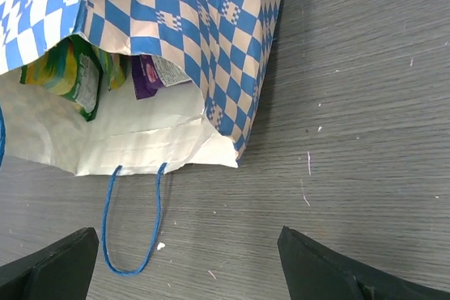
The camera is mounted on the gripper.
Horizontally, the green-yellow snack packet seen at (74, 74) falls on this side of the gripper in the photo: left
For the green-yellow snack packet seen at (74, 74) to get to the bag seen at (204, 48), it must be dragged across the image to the right.
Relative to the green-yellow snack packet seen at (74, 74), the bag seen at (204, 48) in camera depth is closer.
